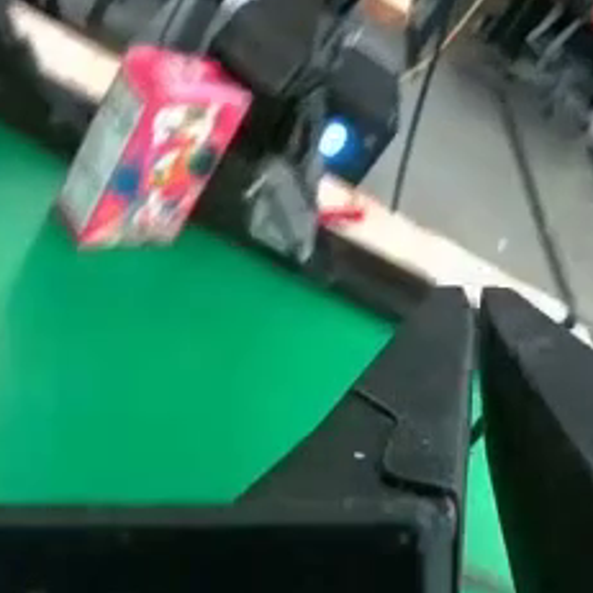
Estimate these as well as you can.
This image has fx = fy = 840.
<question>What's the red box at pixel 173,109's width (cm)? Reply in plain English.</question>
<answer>7.9cm</answer>
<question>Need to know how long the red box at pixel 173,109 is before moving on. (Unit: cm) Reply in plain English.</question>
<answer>Approximately 13.2cm.</answer>
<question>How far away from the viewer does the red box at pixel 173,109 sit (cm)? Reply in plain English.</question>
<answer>I'd say 49.3cm.</answer>
